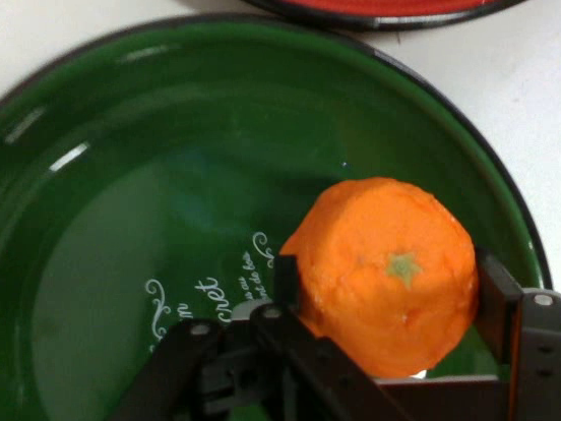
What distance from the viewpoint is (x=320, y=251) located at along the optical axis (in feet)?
0.575

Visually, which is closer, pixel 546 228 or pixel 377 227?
pixel 377 227

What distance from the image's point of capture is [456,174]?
0.220 metres

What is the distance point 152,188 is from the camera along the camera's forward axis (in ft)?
0.721

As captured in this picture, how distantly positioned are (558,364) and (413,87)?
12.0cm

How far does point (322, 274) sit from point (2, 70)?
0.138 m

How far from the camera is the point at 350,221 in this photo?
0.178m

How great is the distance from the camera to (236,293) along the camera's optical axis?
21.9 centimetres

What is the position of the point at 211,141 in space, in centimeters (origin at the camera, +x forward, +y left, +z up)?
(22.1, 2.5, 2.5)

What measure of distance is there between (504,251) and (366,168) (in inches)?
2.21

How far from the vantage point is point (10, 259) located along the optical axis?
0.213 meters

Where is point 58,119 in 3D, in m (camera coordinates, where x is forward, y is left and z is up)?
(0.208, 0.074, 0.031)

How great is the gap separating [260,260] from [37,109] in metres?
0.090

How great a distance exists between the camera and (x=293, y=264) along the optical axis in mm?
179

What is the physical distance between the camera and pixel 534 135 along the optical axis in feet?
0.782

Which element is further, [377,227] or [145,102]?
[145,102]

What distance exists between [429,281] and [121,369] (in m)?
0.113

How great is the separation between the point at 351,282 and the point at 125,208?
0.301 feet

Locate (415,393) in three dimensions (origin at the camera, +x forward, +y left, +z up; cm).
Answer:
(11.6, -2.5, -3.4)

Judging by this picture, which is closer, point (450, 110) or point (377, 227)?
point (377, 227)

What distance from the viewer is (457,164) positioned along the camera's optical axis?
8.61 inches
